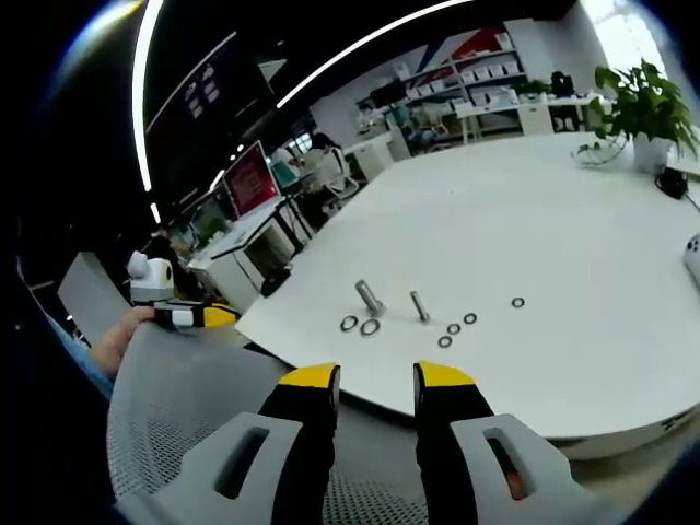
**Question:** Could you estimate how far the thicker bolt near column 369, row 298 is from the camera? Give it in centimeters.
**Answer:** 38.0 centimeters.

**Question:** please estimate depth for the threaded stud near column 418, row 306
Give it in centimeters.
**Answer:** 32.4 centimeters.

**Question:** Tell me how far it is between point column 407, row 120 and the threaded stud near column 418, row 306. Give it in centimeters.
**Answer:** 432.4 centimeters.

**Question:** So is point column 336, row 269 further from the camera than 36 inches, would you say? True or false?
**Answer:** False.

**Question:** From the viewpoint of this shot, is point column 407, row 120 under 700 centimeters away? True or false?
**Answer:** True.

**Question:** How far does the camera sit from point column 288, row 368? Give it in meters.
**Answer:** 0.383 meters.

